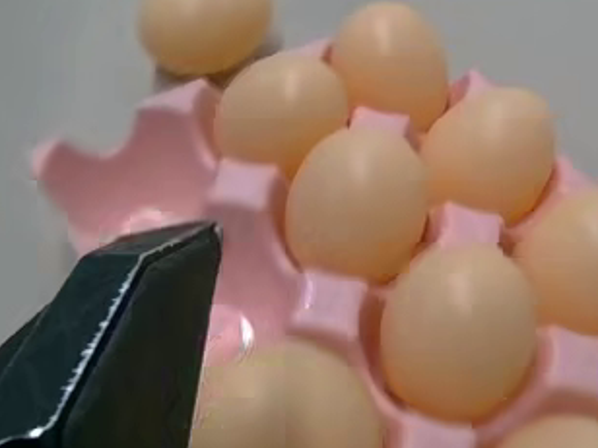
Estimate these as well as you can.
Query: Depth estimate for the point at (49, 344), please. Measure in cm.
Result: 7
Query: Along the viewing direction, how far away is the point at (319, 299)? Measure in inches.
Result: 7
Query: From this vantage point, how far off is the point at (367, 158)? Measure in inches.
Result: 8
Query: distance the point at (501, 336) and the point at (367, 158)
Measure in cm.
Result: 6
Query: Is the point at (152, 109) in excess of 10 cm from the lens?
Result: yes
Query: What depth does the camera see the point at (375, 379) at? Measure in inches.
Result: 7
